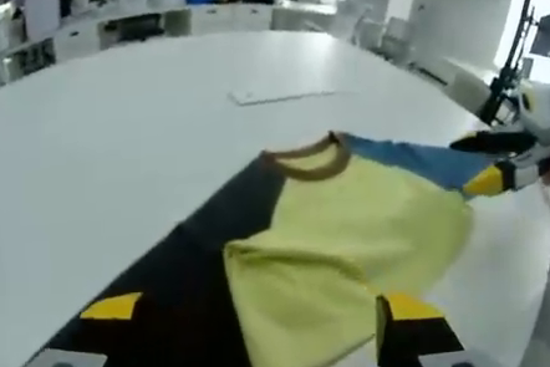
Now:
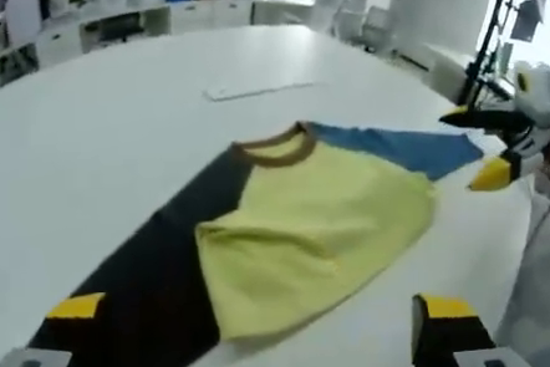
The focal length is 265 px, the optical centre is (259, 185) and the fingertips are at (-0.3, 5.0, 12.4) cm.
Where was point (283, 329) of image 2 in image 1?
[320, 364]
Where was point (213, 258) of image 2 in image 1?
[244, 282]
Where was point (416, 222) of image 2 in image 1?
[450, 243]
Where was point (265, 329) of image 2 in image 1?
[302, 365]
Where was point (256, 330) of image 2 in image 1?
[293, 366]
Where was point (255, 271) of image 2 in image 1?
[291, 299]
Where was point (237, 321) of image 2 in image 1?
[271, 355]
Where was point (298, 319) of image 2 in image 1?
[335, 352]
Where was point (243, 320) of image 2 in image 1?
[278, 354]
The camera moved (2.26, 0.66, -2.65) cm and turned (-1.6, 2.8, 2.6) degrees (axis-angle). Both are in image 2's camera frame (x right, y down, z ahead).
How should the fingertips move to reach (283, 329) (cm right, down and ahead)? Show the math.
Same point in image 1: (320, 364)
Lens distortion: too large to triangulate
Estimated depth ≈ 18.8 cm
Right of the camera ≈ 1.8 cm
Down from the camera ≈ 11.4 cm
From the fingertips = (right, down, depth) − fingertips = (1.8, 11.4, 18.8) − (-0.3, 5.0, 12.4) = (2.1, 6.4, 6.4) cm
Between the fingers? no
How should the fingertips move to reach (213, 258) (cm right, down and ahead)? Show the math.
Same point in image 1: (244, 282)
Lens distortion: too large to triangulate
Estimated depth ≈ 22.2 cm
Right of the camera ≈ -4.1 cm
Down from the camera ≈ 6.3 cm
From the fingertips = (right, down, depth) − fingertips = (-4.1, 6.3, 22.2) − (-0.3, 5.0, 12.4) = (-3.8, 1.3, 9.8) cm
Between the fingers? no
